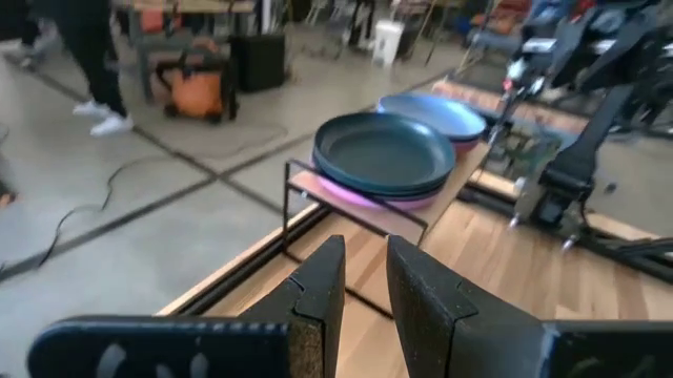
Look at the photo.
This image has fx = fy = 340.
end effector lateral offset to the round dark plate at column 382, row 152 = Right: 5.2 centimeters.
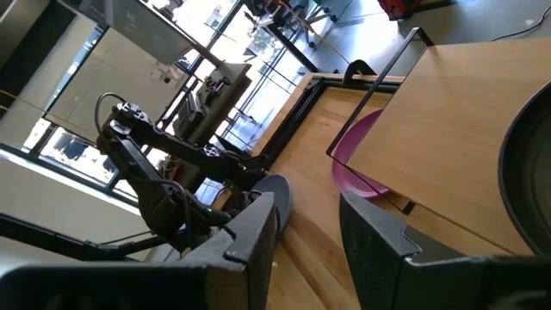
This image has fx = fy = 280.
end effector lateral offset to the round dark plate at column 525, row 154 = Right: 14.6 centimeters.
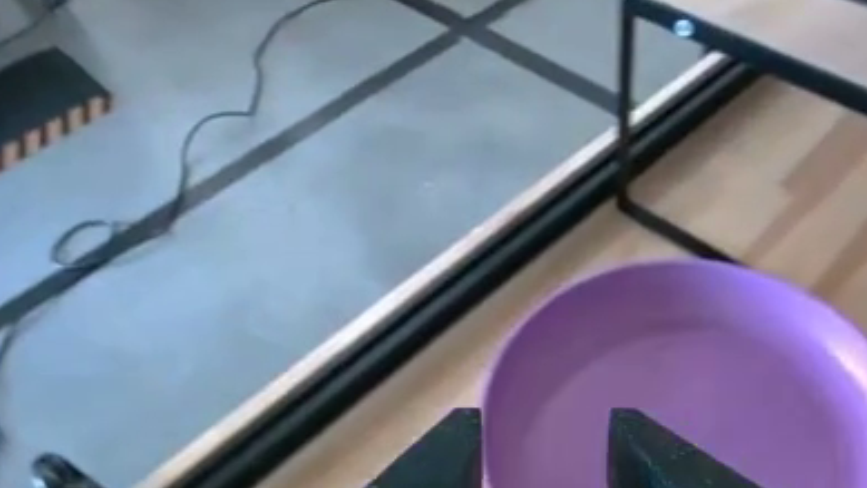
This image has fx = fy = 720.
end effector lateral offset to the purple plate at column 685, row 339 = Right: 9.3 centimeters.
